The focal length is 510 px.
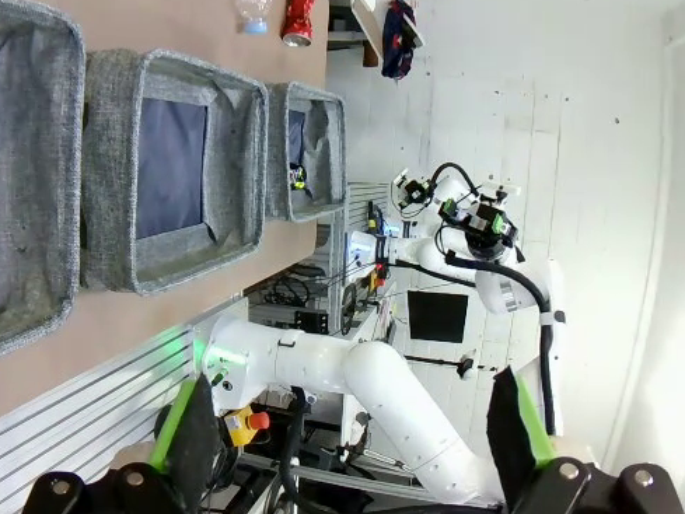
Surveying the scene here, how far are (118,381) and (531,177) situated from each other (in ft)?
11.84

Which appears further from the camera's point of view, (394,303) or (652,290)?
(652,290)

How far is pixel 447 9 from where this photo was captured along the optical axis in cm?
371.1

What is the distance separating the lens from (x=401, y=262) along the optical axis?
2291mm

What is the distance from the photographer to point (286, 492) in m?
1.20

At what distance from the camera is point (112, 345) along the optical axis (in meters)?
0.50

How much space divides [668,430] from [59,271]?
142.20 inches

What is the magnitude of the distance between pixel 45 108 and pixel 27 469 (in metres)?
0.48

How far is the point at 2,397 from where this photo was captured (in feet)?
1.15

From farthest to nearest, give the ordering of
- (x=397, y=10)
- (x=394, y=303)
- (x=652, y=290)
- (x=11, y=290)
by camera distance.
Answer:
(x=652, y=290), (x=394, y=303), (x=397, y=10), (x=11, y=290)

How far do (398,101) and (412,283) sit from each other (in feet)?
5.50

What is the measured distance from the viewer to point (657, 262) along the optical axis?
3429 millimetres

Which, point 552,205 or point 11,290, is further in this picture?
point 552,205

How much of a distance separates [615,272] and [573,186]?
0.76 metres

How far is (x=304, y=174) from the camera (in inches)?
37.30

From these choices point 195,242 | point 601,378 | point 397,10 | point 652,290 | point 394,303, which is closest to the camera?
point 195,242

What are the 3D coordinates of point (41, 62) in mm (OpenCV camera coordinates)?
(-217, -142, 305)

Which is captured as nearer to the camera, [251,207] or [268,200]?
[251,207]

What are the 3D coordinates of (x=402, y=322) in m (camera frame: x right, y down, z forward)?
(0.380, 0.413, 3.168)

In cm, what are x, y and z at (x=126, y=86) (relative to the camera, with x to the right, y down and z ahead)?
(-17.5, -14.0, 37.5)

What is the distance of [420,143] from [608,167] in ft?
4.97

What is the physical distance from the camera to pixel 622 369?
3.70 meters

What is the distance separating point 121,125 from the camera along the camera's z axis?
0.38 meters
